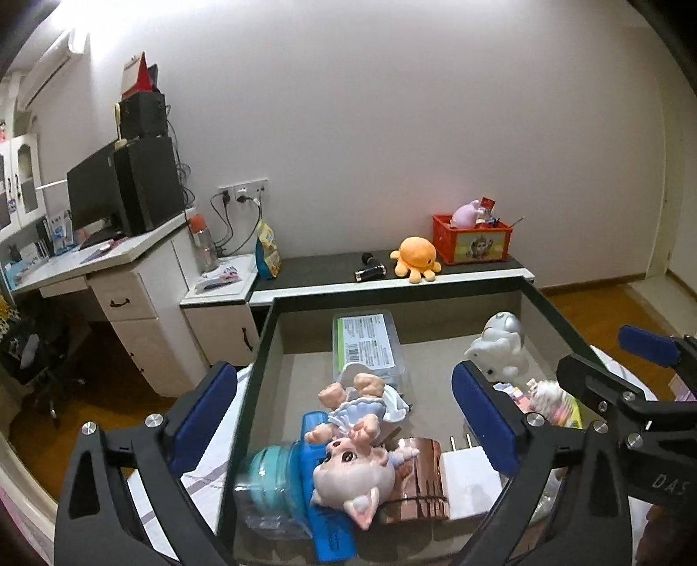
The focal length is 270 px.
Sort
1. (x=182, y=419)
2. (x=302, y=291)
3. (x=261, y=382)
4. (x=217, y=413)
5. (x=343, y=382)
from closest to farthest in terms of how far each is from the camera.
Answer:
(x=182, y=419) → (x=217, y=413) → (x=343, y=382) → (x=261, y=382) → (x=302, y=291)

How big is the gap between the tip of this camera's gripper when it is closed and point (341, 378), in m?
0.04

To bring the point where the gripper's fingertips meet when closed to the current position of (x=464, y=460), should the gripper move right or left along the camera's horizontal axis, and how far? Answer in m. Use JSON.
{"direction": "right", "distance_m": 0.078}

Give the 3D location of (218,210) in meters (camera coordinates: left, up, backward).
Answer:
(0.561, 0.347, -1.097)

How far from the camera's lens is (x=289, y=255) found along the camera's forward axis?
1.24 meters

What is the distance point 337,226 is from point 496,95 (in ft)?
3.38

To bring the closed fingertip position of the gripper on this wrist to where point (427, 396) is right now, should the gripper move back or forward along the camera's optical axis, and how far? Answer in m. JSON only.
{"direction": "forward", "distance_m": 0.075}

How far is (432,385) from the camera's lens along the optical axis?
21.5 centimetres

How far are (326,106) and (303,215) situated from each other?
0.49m

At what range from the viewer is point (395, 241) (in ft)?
4.02

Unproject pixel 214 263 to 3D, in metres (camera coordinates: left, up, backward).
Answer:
(0.571, 0.103, -1.104)

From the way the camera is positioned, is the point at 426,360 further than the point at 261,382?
Yes

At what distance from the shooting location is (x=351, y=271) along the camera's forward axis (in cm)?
105.9

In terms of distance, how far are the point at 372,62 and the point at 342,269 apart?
2.968 feet

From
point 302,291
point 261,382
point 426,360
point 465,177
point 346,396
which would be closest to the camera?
point 346,396

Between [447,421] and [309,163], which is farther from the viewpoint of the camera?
[309,163]

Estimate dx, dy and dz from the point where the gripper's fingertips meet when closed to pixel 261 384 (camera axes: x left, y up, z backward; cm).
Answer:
(6.1, -3.9, -5.6)

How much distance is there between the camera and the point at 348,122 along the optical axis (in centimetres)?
95.5

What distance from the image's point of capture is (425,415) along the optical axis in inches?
7.45

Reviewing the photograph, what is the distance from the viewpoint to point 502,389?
0.563 ft

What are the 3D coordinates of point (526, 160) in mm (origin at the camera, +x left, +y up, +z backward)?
(-939, 642, -1021)

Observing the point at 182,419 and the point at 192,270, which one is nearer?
the point at 182,419

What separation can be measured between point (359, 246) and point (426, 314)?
991 millimetres

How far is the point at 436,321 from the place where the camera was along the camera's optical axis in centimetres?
26.5

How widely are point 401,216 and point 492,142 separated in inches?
23.37

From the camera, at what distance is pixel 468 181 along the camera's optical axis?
1088 millimetres

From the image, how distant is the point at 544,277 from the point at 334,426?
1.79 metres
